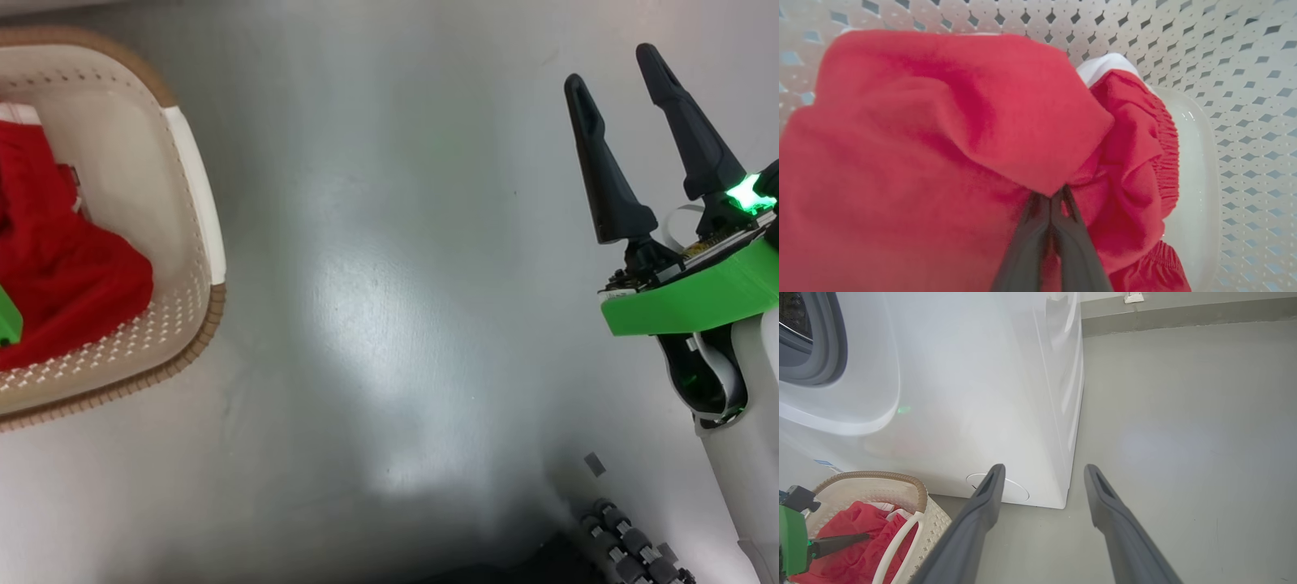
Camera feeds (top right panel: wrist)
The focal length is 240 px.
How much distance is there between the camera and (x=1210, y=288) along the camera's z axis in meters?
0.14

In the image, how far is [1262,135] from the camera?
0.11 meters

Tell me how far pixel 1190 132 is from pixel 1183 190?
0.122ft

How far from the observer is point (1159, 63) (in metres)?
0.13

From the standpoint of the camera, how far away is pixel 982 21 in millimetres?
105

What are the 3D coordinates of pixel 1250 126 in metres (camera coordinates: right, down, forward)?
(0.112, -0.011, 0.115)

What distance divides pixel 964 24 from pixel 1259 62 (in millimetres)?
133

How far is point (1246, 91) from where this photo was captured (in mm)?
110

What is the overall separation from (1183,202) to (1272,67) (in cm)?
8.8

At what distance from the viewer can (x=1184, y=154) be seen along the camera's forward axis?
0.14m

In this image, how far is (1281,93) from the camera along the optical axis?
9.6 centimetres

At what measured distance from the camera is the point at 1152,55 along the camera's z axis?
0.398 ft

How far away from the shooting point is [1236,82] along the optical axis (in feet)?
0.36

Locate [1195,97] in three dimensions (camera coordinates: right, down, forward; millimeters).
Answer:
(92, -28, 132)

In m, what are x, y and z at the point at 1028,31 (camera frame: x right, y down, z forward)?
(-0.005, -0.054, 0.111)
